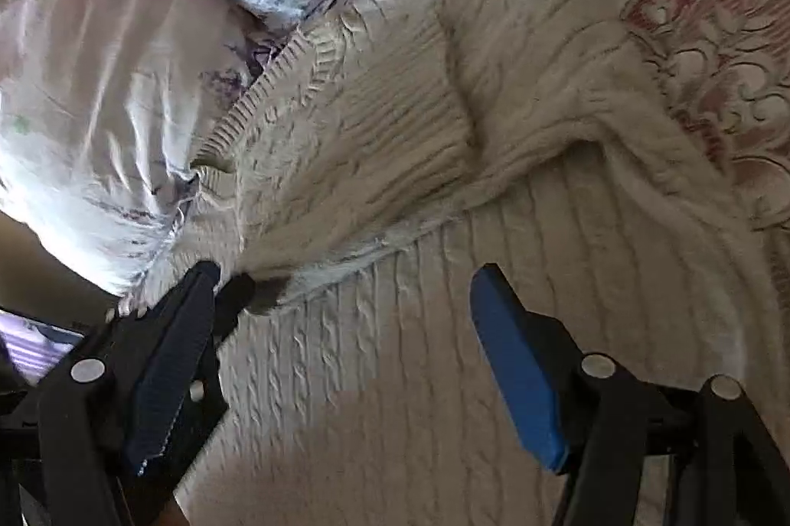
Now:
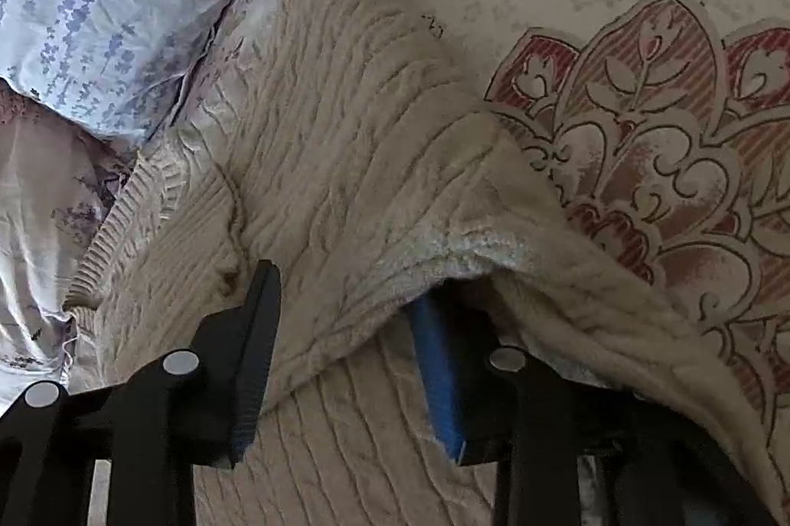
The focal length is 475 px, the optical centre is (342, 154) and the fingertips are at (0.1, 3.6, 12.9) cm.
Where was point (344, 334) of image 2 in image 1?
[479, 185]
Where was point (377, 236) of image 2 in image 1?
[526, 102]
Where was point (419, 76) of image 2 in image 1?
out of view
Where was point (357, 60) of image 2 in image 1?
out of view
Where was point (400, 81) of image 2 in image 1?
out of view
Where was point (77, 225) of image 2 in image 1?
[222, 88]
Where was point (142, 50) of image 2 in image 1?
out of view
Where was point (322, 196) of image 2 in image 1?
[482, 70]
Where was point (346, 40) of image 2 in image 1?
out of view
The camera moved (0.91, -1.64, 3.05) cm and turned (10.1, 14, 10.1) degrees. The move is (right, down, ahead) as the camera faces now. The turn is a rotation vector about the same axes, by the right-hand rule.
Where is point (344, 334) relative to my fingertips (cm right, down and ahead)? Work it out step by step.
In image 1: (479, 185)
Lens distortion: too large to triangulate
Depth by eye ≈ 12.4 cm
Right of the camera ≈ 0.0 cm
Down from the camera ≈ 5.0 cm
From the fingertips = (right, down, depth) - fingertips = (0.0, 5.0, 12.4) - (0.1, 3.6, 12.9) = (-0.1, 1.4, -0.5) cm
Is that point where the fingertips would close? maybe
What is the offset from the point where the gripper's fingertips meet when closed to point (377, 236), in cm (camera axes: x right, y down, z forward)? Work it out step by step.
In image 1: (526, 102)
Lens distortion: too large to triangulate
Depth by eye ≈ 11.4 cm
Right of the camera = (x - centre x) × depth / focal length = (377 - 342) × 11.4 / 475 = 0.8 cm
Down from the camera = (y - centre y) × depth / focal length = (236 - 154) × 11.4 / 475 = 2.0 cm
From the fingertips = (right, down, depth) - fingertips = (0.8, 2.0, 11.4) - (0.1, 3.6, 12.9) = (0.7, -1.6, -1.5) cm
Is that point where the fingertips would close? no
